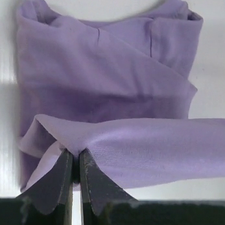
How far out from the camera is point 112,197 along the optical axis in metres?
0.08

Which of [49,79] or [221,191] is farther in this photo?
[221,191]

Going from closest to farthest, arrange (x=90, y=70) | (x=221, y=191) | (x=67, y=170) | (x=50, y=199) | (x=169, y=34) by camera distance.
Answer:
(x=50, y=199)
(x=67, y=170)
(x=90, y=70)
(x=169, y=34)
(x=221, y=191)

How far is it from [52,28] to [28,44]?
3.0 cm

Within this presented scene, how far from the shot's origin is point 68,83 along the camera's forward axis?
290 millimetres

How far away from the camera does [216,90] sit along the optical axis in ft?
1.37

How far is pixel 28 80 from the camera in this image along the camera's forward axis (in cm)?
26.8

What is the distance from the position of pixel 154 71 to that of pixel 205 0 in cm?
12.6

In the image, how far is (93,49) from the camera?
0.973 ft

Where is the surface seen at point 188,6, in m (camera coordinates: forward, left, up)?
(0.357, -0.100, 0.141)

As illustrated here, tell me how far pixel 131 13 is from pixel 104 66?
7.4cm

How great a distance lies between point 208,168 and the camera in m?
0.25

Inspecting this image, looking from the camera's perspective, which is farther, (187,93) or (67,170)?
(187,93)

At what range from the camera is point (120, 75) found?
0.32 meters

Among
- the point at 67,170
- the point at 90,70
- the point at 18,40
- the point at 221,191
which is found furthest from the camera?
the point at 221,191

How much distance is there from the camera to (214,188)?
1.498ft

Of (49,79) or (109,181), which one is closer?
(109,181)

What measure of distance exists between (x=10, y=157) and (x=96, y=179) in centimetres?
21.7

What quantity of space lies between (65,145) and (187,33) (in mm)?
285

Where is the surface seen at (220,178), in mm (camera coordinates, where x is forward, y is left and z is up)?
(458, -187, -116)

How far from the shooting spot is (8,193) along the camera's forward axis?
0.28 metres

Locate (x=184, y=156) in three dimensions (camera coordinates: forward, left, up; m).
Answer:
(0.231, -0.063, -0.039)

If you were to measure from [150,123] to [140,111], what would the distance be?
12.5 cm
